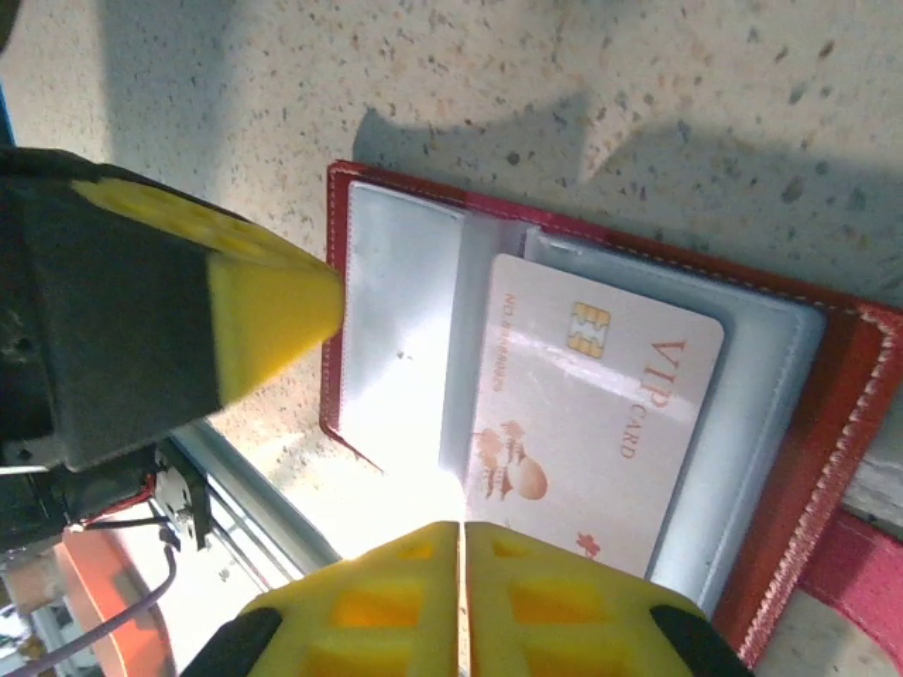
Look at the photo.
Input: Does the gripper's pointing line miss the pink card by more than 1 cm? Yes or no?
Output: Yes.
Input: is the card holder at x=854, y=374 within 3 cm of the gripper fingertips, measured straight-line? Yes or no?
Output: No.
Input: Does a 2 cm forward stroke of the gripper leave the fingertips short of the pink card? Yes or no?
Output: Yes.
